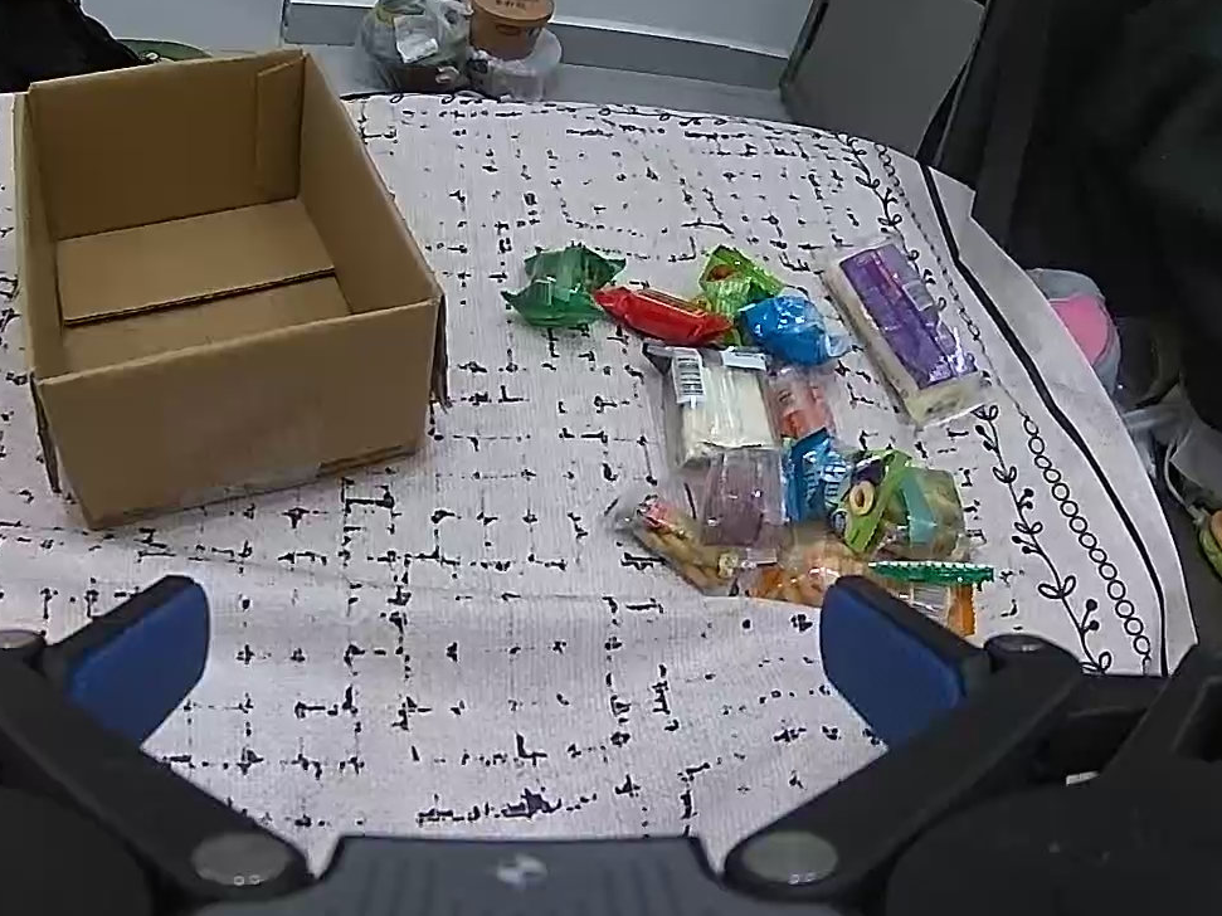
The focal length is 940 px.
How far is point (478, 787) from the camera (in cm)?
31.7
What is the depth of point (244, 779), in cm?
29.8
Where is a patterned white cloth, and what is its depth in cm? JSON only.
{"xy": [438, 642], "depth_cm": 34.2}
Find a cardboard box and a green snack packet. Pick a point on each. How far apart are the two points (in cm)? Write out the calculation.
Cardboard box: at (228, 290), depth ~ 45.3 cm
Green snack packet: at (564, 278), depth ~ 46.3 cm
Gap across the image ~ 16.7 cm
Depth gap = 46.3 - 45.3 = 1.0 cm
Total distance = sqrt(gap across the image**2 + depth gap**2) = sqrt(16.7**2 + 1.0**2) = 16.7 cm
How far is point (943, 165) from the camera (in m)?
0.657
